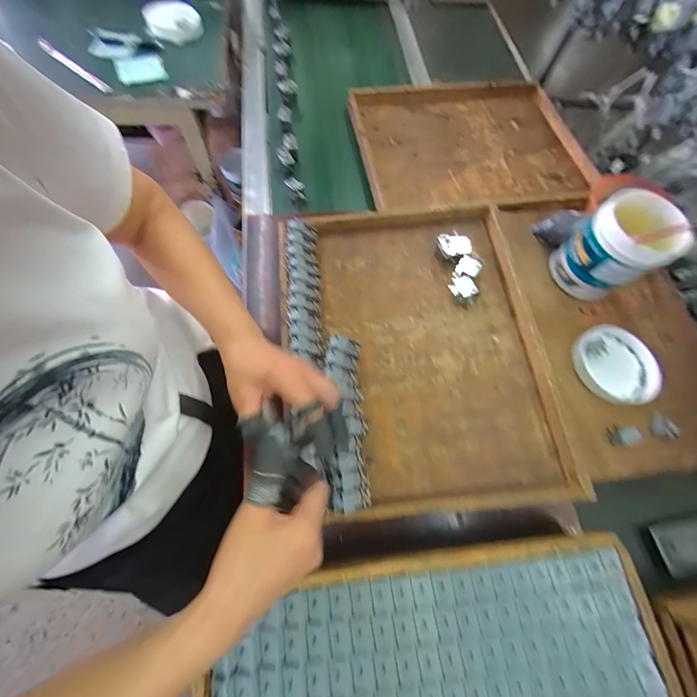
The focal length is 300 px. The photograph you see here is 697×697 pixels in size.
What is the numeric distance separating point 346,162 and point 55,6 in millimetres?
903

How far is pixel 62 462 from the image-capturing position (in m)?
0.200

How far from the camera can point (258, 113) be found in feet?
2.361

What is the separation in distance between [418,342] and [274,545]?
13.92 inches

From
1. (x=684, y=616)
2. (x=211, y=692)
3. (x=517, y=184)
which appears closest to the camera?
(x=211, y=692)

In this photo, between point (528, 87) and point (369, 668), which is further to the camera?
point (528, 87)

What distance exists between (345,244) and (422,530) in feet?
1.619

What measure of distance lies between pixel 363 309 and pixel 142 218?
1.070ft

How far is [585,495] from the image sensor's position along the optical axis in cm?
38.1

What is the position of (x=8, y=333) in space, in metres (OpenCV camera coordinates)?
(-0.185, -0.008, 0.165)

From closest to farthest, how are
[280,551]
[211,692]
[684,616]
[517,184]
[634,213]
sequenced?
[280,551], [211,692], [684,616], [634,213], [517,184]

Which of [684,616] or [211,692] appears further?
[684,616]

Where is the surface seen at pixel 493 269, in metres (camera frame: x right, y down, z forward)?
(0.251, -0.137, 0.523)

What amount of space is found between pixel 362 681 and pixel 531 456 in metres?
0.330

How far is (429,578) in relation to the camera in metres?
0.348

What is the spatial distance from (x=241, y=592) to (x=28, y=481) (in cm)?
16.0

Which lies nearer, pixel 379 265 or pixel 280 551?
pixel 280 551

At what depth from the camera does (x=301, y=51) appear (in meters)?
0.780

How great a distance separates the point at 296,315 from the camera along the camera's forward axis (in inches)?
18.32

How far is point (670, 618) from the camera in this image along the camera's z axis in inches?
13.75

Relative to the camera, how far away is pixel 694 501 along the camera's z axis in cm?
43.5

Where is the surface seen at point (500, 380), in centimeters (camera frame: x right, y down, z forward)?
(23.6, 4.9, 46.8)

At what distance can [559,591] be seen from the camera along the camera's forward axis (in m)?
0.346
